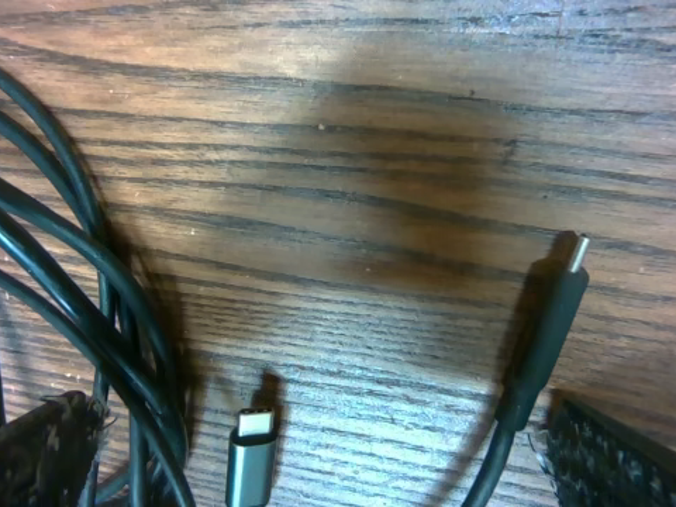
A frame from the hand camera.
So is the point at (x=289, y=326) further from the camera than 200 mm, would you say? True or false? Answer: false
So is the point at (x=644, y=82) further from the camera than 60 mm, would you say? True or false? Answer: true
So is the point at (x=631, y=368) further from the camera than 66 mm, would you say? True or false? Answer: true
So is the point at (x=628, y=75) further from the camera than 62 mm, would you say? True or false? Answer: true
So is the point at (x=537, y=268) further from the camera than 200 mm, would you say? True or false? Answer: false
